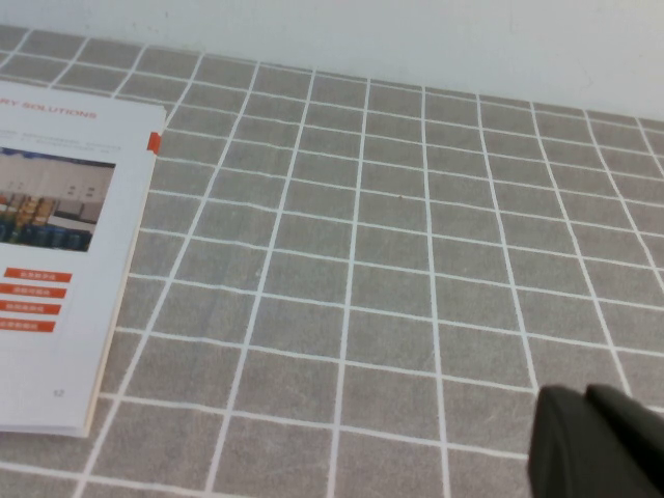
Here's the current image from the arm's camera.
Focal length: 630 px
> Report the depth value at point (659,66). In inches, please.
21.8
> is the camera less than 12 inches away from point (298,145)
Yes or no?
No.
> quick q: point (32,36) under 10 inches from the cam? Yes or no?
No.
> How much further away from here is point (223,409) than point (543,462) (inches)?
6.7
